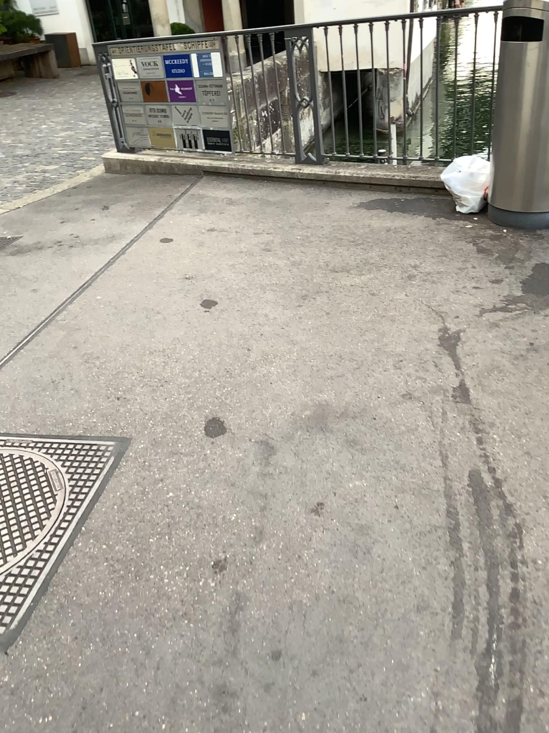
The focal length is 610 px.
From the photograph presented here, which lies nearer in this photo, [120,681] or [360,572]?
[120,681]

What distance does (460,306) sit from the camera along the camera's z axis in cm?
284

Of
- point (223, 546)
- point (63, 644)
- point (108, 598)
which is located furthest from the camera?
point (223, 546)

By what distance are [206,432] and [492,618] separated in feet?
3.74

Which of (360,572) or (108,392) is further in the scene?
(108,392)

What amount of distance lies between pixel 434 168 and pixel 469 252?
1.56 meters

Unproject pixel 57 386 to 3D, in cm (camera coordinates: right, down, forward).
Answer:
(-92, 9, 257)

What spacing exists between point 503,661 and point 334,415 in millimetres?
1027

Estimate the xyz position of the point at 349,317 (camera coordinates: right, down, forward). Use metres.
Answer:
(0.34, -0.22, 2.86)

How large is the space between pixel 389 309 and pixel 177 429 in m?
1.22

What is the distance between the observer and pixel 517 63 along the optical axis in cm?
322

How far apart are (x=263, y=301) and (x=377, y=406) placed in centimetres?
108

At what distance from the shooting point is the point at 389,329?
8.95 ft

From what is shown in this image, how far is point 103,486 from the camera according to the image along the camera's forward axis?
201cm

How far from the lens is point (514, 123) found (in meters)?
3.32

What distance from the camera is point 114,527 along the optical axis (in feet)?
6.07

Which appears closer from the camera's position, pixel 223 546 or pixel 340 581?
pixel 340 581

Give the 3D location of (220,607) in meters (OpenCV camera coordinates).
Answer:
(-0.14, 0.62, 1.57)

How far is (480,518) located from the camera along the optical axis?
1.73 metres

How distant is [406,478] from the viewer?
1907 mm

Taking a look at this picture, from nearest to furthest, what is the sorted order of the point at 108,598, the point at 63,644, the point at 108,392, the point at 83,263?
the point at 63,644 → the point at 108,598 → the point at 108,392 → the point at 83,263

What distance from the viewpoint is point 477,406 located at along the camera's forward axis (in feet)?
7.17

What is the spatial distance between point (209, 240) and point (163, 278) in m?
0.61
